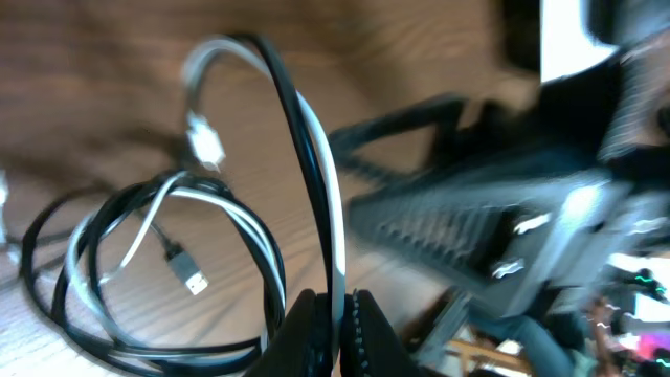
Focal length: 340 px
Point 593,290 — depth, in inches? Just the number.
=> 5.4
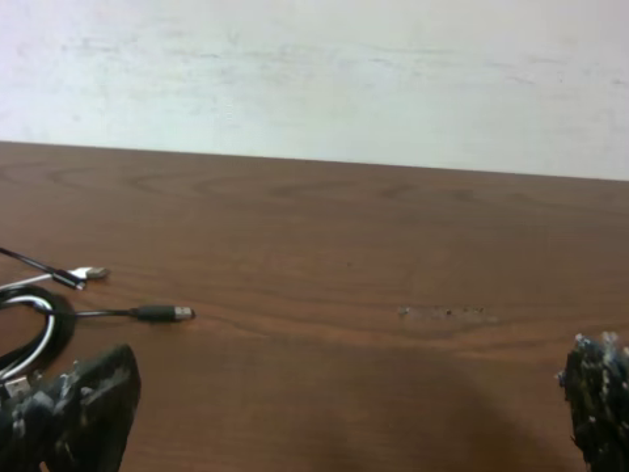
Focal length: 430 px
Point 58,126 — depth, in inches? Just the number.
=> 25.8
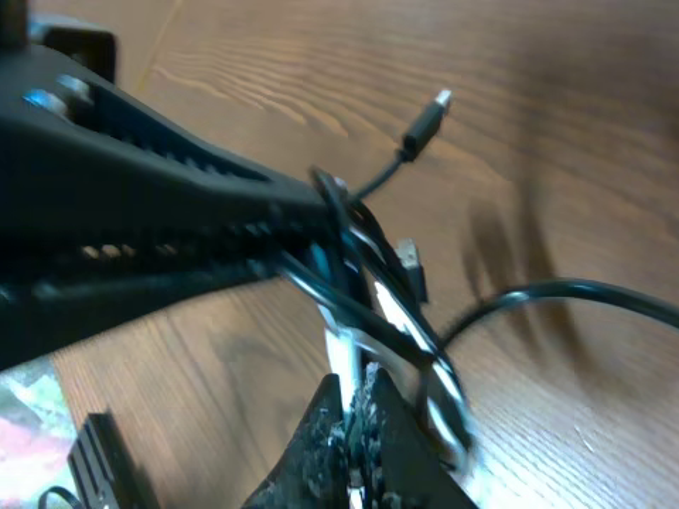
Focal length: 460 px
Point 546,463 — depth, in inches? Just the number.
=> 9.0
